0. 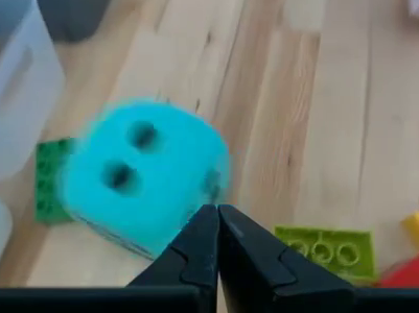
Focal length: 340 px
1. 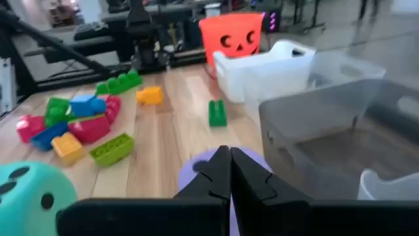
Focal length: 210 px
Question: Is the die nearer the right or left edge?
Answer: left

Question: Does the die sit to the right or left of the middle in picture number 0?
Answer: left

